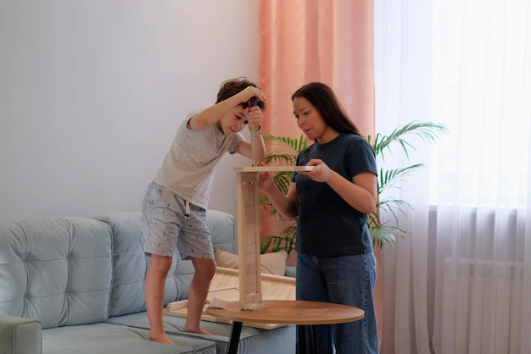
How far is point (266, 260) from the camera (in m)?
3.52
